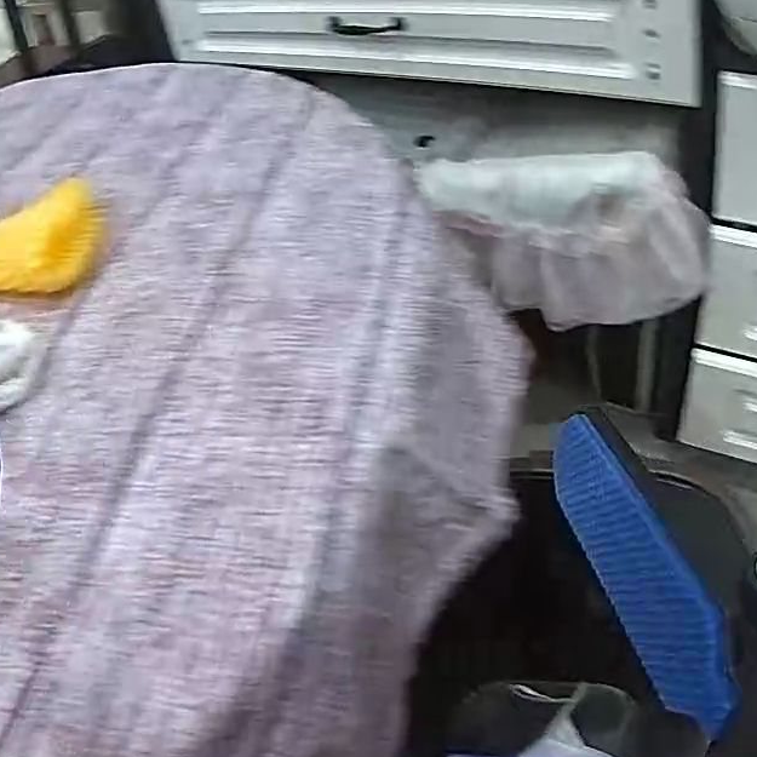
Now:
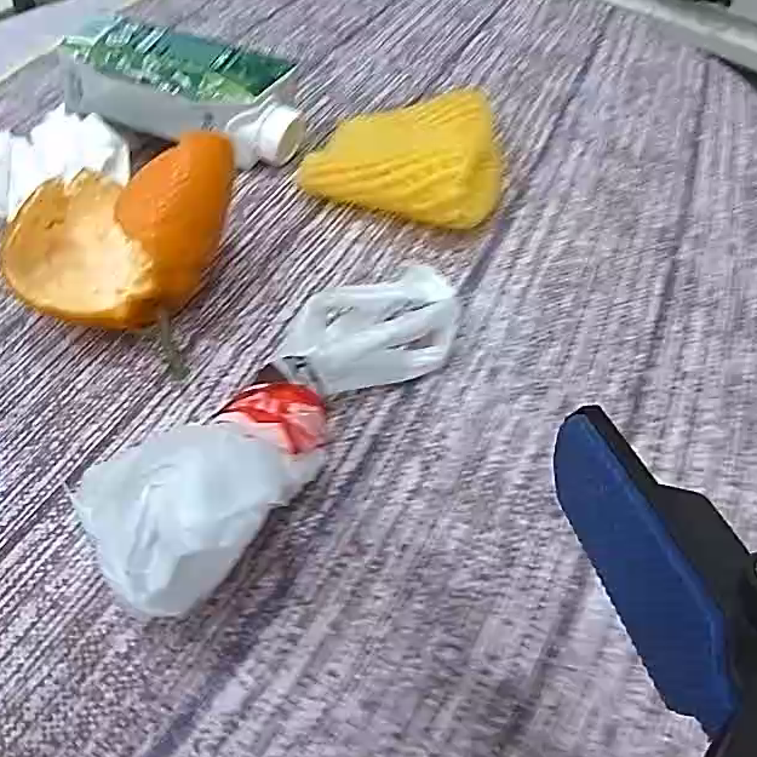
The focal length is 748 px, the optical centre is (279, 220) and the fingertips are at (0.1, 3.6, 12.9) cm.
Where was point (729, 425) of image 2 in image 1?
[242, 391]
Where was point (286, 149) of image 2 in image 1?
out of view
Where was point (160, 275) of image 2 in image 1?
out of view
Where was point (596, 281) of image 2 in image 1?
[157, 306]
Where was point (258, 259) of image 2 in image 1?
out of view
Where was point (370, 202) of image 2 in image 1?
out of view
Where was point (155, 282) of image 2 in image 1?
out of view
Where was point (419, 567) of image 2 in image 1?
[1, 531]
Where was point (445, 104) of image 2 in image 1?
[51, 197]
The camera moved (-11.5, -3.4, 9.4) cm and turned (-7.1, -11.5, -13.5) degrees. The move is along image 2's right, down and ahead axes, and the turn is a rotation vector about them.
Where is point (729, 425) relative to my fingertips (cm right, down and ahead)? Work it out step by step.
Match in image 1: (242, 391)
Lens distortion: too large to triangulate
Depth by eye ≈ 20.6 cm
Right of the camera ≈ 14.8 cm
Down from the camera ≈ 6.7 cm
From the fingertips = (right, down, depth) - fingertips = (14.8, 6.7, 20.6) - (0.1, 3.6, 12.9) = (14.7, 3.1, 7.7) cm
Between the fingers? no
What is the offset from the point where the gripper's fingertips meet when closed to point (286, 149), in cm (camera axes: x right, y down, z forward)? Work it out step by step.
Match in image 1: out of view, so can't triangulate
Depth by eye ≈ 36.5 cm
Right of the camera = (x - centre x) × depth / focal length = (286 - 279) × 36.5 / 748 = 0.3 cm
Down from the camera = (y - centre y) × depth / focal length = (149 - 220) × 36.5 / 748 = -3.5 cm
From the fingertips = (right, down, depth) - fingertips = (0.3, -3.5, 36.5) - (0.1, 3.6, 12.9) = (0.2, -7.1, 23.6) cm
Between the fingers? no
